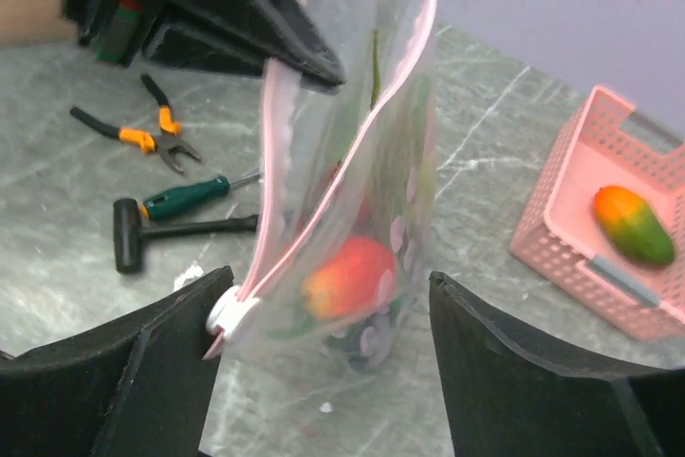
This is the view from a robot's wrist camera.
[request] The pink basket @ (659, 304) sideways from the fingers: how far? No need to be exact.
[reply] Right 33 cm.
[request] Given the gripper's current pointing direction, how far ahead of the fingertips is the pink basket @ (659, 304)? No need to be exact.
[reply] 13 cm.
